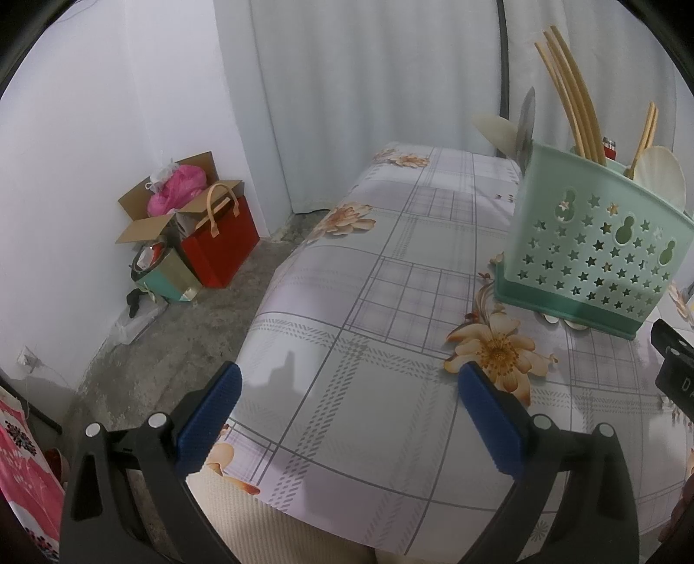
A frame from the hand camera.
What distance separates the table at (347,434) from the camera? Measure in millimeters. 148
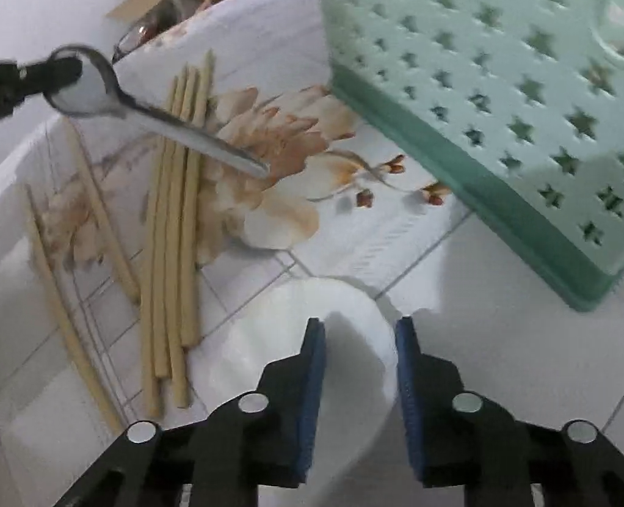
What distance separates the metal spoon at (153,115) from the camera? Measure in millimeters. 160
